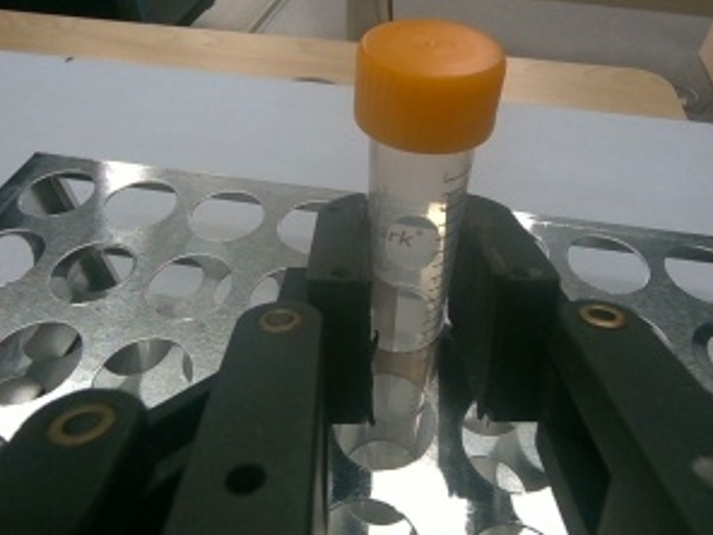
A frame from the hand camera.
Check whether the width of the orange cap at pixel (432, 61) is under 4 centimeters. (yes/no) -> yes
